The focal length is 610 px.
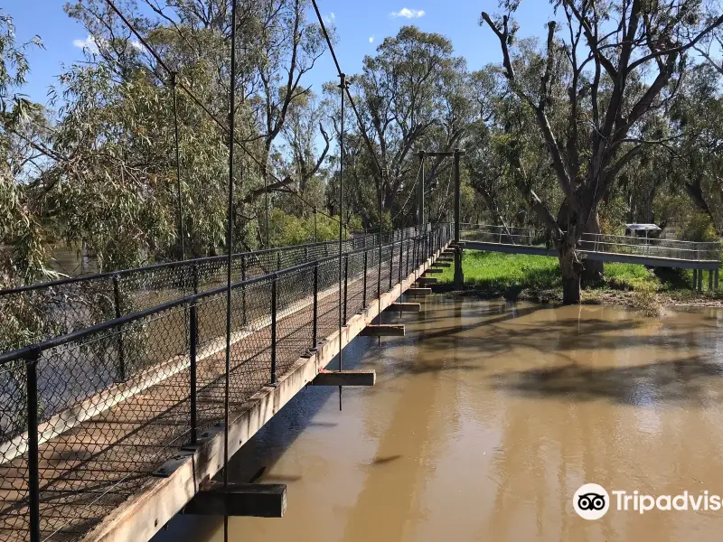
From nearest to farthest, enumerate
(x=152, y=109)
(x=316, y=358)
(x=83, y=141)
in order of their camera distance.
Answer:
(x=316, y=358)
(x=83, y=141)
(x=152, y=109)

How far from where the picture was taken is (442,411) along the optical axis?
7.25 meters

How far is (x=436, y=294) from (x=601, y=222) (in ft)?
23.3

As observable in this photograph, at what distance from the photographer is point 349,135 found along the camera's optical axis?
2760cm

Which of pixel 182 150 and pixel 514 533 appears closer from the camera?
pixel 514 533

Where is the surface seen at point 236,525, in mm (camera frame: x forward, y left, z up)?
(4497, 916, -1863)

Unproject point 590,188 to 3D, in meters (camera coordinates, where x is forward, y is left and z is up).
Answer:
(14.12, -5.31, 1.92)

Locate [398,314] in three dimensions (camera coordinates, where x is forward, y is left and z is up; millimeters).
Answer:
(15013, -899, -1076)

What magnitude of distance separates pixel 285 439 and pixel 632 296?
12.2 m

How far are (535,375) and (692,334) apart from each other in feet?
15.6

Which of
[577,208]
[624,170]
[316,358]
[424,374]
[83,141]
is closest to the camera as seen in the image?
[316,358]

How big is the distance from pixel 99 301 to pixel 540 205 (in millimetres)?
12552

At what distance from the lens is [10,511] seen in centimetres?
202

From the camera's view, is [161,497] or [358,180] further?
[358,180]

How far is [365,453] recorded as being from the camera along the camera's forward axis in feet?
19.4

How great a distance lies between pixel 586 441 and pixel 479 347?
4.81 m

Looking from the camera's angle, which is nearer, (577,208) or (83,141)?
(83,141)

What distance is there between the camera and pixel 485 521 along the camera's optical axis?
4.65 metres

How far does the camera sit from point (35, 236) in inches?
154

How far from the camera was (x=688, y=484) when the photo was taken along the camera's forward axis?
204 inches

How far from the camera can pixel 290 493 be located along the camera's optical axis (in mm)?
5020

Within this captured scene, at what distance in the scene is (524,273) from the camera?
737 inches

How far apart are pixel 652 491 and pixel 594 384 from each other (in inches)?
139
